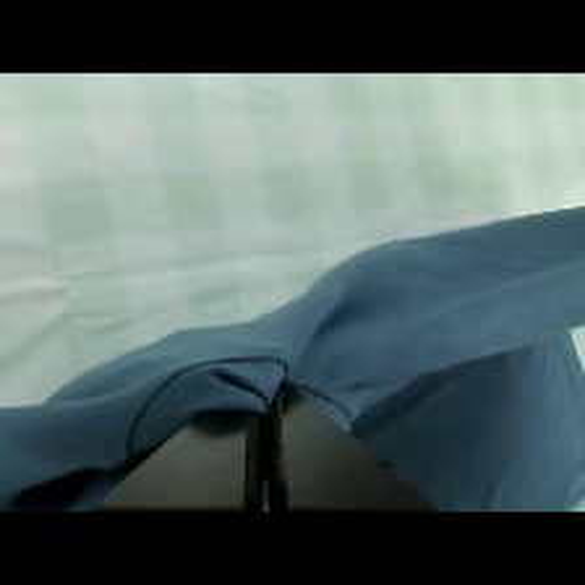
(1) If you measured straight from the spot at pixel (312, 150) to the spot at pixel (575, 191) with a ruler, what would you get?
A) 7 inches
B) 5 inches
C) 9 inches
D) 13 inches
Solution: D
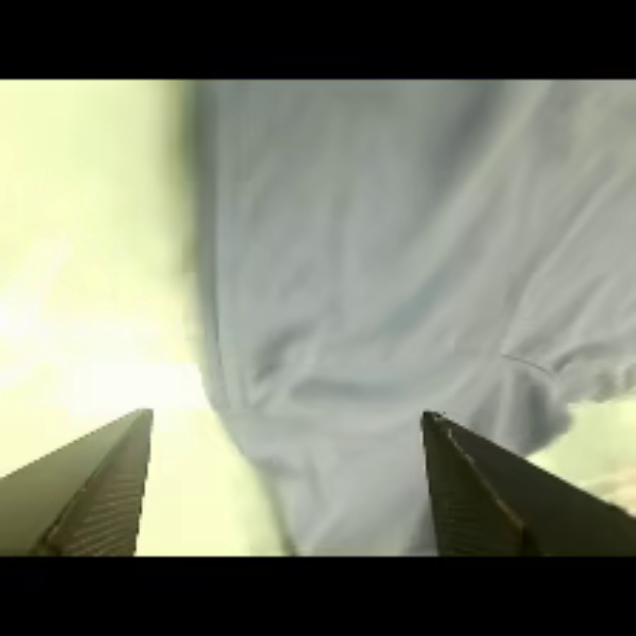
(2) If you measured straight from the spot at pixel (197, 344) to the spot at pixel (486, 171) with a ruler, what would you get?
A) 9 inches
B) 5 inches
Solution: B
